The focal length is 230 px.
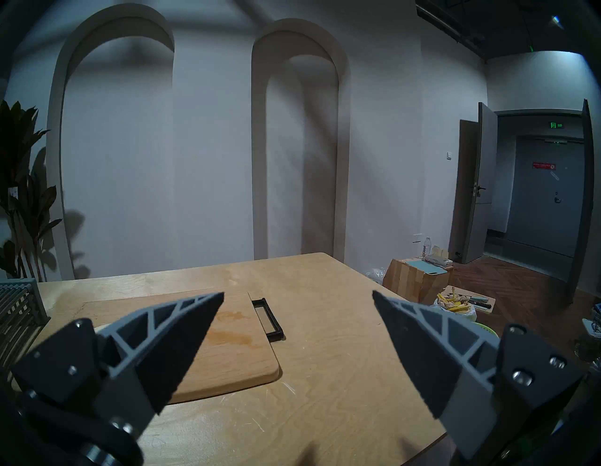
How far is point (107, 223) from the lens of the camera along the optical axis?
1.40 m

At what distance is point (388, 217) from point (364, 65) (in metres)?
1.33

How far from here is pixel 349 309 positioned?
1.440 ft

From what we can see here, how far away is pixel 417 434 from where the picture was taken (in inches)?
7.74

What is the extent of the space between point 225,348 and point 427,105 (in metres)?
3.03

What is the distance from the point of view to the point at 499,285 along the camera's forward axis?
2.16m

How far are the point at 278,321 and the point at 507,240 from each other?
5666mm

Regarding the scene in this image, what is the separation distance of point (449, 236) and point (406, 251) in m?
1.14

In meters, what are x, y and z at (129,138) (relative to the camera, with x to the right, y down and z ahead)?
(-1.101, -0.628, 1.351)

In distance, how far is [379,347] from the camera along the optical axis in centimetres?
33.7

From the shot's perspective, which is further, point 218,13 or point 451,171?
point 451,171

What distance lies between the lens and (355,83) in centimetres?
171.2

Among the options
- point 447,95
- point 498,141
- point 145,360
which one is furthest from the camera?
point 498,141

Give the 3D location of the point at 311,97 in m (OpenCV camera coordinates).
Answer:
(0.118, -1.121, 1.793)

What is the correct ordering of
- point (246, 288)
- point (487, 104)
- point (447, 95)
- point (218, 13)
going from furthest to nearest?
point (487, 104), point (447, 95), point (218, 13), point (246, 288)

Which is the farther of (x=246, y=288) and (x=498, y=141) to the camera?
(x=498, y=141)

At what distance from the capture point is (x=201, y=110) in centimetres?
134.5

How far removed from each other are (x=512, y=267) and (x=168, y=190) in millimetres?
4064

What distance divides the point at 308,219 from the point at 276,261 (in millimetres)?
1339

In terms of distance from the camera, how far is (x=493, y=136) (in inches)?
105.74

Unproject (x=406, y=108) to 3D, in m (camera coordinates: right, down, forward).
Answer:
(1.006, -1.159, 1.963)

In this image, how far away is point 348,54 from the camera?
5.394ft

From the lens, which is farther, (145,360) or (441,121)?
(441,121)
